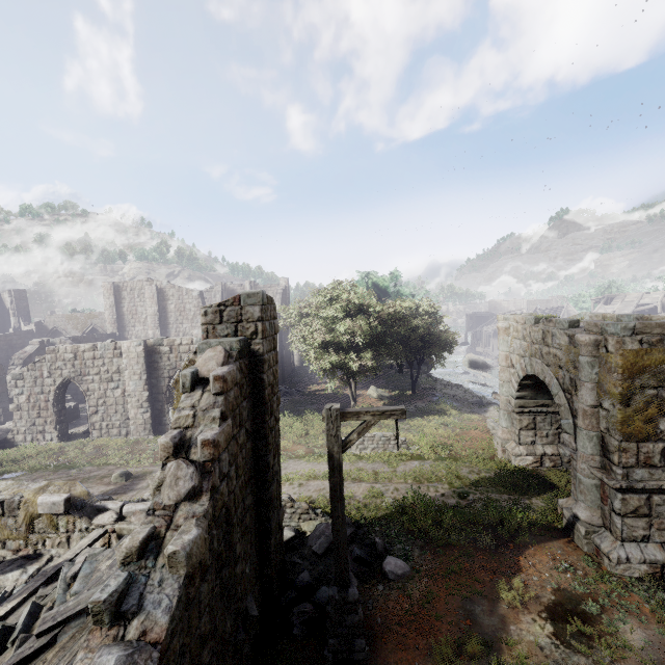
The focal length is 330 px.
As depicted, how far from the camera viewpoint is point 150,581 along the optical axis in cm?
368

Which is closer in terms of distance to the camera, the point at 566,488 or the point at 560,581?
the point at 560,581

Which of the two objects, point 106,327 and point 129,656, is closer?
point 129,656

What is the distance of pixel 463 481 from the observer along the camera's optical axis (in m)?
12.4

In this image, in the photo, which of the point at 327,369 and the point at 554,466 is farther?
the point at 327,369

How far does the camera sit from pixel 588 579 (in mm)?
7719

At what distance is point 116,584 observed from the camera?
11.5ft

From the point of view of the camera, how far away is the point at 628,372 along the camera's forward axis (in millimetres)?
7648

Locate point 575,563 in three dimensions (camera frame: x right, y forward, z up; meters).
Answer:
(5.99, 8.21, -5.71)

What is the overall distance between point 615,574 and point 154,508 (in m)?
10.2

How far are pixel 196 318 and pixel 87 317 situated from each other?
12.6 m

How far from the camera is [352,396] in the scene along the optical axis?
74.9ft

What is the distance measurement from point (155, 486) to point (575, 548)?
1041cm

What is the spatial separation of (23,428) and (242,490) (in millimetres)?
22224

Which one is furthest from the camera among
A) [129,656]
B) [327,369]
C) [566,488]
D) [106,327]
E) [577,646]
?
[106,327]

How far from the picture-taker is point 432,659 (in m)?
5.93

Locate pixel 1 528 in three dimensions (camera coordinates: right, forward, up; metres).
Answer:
(-7.78, 7.82, -4.61)

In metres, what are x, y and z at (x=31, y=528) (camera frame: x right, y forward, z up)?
(-7.09, 7.84, -4.62)

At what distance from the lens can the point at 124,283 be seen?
129ft

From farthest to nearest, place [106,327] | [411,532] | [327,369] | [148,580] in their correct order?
[106,327]
[327,369]
[411,532]
[148,580]

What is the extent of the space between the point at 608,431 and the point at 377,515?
6816mm

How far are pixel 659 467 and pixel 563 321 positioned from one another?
4.12 metres

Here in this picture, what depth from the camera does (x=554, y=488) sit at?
38.5 ft
